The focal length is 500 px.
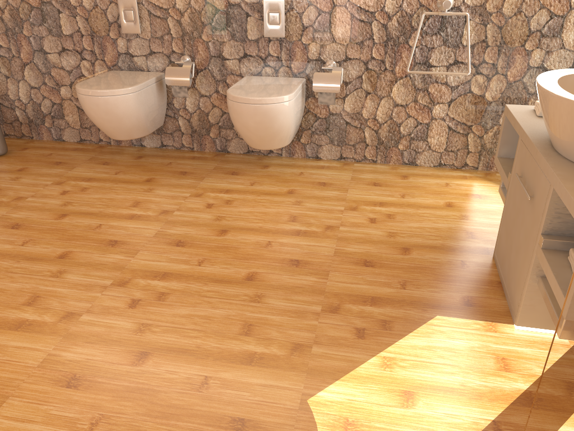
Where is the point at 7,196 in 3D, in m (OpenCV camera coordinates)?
(-1.51, -0.10, 2.68)

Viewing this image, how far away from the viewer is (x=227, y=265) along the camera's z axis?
2.07 meters

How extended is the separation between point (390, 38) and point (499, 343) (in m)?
1.76

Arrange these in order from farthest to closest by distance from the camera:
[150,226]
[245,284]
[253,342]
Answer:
[150,226] → [245,284] → [253,342]

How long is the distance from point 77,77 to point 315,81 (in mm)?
1581

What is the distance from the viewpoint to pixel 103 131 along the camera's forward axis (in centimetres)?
291

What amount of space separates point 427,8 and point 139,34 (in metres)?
1.67

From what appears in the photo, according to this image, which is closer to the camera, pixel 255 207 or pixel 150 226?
pixel 150 226

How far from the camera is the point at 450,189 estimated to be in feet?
8.97

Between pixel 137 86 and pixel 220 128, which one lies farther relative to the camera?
pixel 220 128

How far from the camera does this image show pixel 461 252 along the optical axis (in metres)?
2.15

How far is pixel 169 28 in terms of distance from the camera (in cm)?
294

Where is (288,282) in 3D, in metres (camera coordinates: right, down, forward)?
(0.01, 0.26, 1.96)

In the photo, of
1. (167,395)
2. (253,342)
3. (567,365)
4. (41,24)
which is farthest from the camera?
(41,24)

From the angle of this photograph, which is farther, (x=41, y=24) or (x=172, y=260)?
(x=41, y=24)

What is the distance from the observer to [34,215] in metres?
2.48

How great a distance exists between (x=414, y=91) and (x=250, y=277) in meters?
1.53

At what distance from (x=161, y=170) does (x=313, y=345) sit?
5.73ft

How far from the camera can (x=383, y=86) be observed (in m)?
2.84

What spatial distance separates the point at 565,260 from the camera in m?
1.46

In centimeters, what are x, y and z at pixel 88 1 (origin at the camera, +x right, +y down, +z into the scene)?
(-118, -127, 296)

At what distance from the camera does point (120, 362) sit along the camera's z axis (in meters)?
1.57

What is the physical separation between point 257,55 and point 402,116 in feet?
3.01
